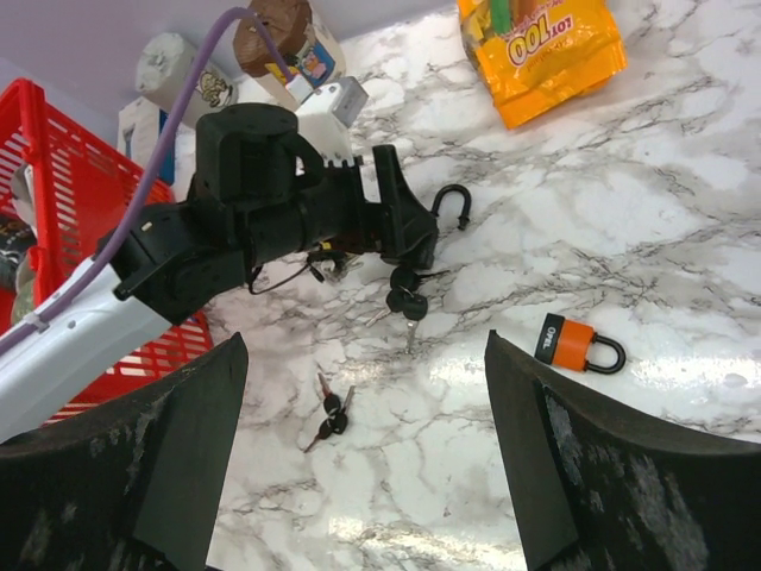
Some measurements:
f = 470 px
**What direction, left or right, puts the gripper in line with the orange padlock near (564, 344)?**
right

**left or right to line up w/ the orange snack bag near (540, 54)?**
right

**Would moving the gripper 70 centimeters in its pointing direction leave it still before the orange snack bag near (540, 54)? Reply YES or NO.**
NO.

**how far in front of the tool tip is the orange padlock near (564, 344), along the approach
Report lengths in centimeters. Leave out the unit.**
14.4

